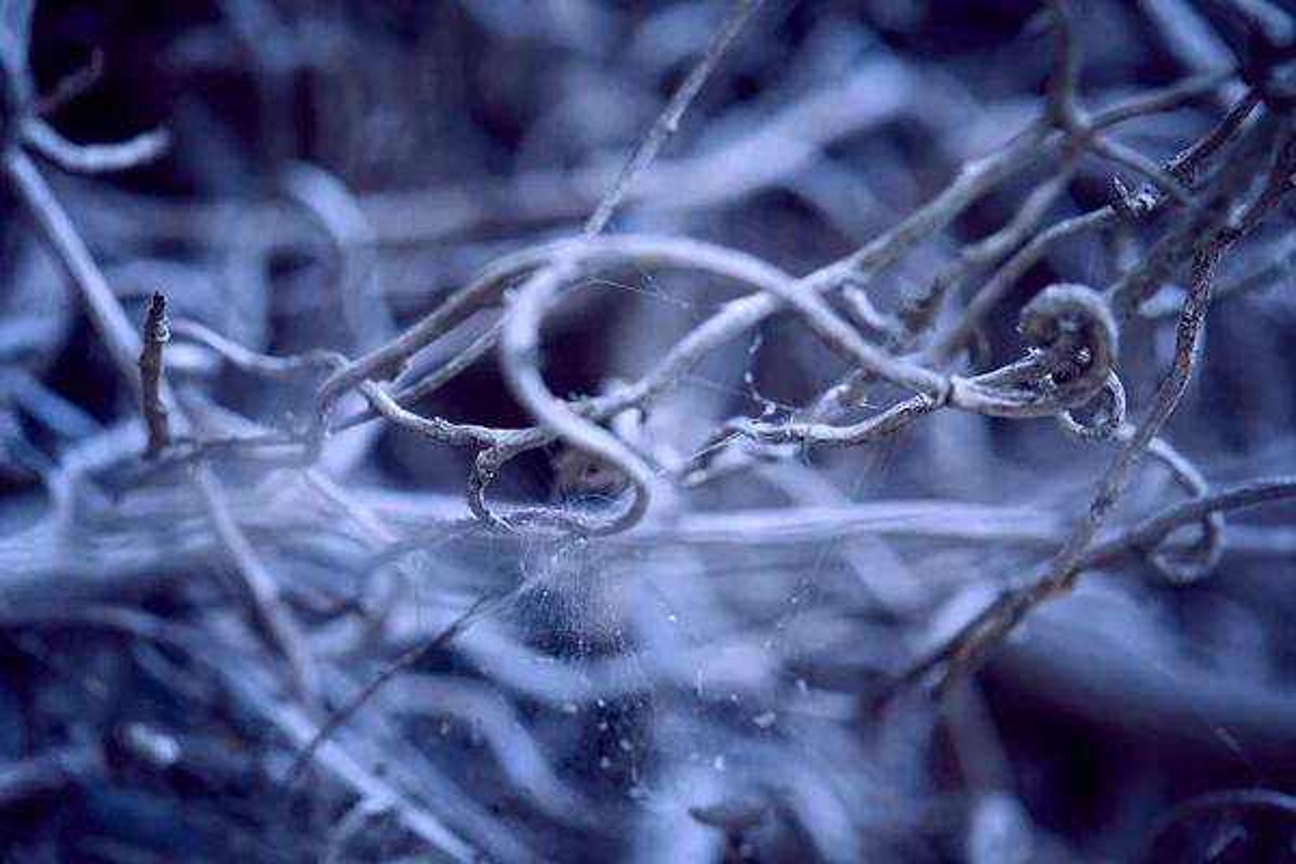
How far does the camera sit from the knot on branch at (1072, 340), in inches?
5.4
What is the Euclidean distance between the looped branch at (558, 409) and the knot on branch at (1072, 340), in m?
0.059
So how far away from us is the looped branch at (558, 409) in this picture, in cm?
12.7
